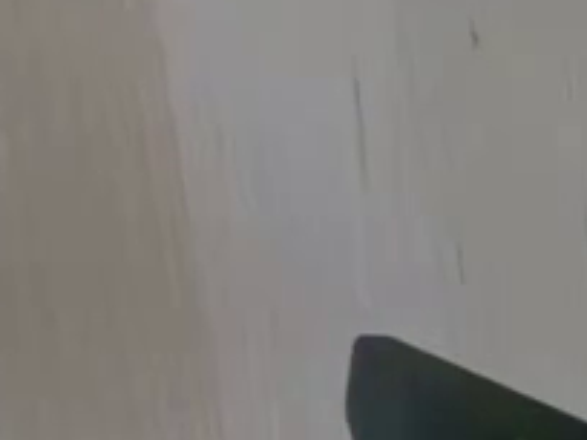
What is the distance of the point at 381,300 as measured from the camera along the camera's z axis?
192mm

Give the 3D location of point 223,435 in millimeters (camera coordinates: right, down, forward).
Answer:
(-14, 43, 187)

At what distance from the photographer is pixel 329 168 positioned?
189mm

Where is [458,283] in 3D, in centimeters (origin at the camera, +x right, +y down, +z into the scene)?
(3.0, 1.2, 19.4)

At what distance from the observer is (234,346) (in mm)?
187

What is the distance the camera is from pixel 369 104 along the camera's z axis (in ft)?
0.622

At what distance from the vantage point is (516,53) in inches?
7.65

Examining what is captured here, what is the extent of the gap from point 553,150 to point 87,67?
9.1cm

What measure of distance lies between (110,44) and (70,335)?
5.8 centimetres

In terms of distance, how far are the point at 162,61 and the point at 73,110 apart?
0.020 metres

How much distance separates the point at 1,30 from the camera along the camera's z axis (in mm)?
176

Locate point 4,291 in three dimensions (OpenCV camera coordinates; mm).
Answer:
(-57, 14, 178)

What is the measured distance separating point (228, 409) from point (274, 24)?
2.99 inches

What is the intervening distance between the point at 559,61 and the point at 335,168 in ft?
0.153

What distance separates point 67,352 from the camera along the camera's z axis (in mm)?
181

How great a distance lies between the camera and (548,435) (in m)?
0.087

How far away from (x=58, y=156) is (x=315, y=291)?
57mm

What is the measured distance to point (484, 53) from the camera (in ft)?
0.634
